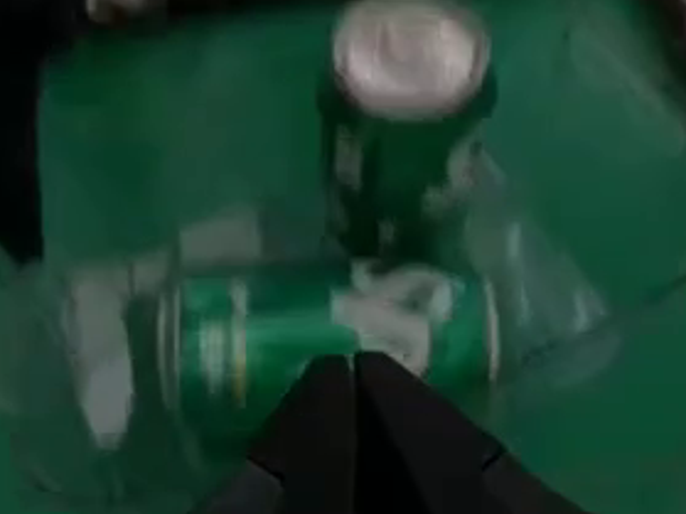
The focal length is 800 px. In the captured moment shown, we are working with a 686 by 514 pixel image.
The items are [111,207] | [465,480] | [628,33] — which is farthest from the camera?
[628,33]

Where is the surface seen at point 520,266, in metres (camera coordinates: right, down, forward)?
(0.081, 0.004, 0.383)

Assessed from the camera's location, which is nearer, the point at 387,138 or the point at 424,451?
the point at 424,451

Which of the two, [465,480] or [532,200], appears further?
[532,200]

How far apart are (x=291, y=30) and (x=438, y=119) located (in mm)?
217

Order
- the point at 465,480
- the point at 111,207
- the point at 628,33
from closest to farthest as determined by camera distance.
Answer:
the point at 465,480 → the point at 111,207 → the point at 628,33

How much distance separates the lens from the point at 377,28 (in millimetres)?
299

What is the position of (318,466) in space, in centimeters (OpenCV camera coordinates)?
(-0.2, 1.9, 7.2)

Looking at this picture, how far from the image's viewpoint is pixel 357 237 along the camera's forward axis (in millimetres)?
341

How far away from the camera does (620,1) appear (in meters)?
0.493

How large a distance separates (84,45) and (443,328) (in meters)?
0.298

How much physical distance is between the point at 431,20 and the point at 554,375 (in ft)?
0.518

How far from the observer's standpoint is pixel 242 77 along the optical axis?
0.448 metres

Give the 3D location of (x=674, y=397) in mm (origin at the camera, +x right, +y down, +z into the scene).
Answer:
(137, 58, 350)

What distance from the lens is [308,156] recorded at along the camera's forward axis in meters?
0.418

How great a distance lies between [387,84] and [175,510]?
0.183 m

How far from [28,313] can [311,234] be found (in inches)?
5.49

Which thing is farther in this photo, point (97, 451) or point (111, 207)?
point (111, 207)

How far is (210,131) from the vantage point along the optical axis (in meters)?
0.425

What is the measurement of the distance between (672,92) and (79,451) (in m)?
0.356

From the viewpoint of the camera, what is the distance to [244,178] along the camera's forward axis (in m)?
0.408

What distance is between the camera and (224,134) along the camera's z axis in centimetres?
42.4

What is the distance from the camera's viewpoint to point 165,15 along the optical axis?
47.7 cm
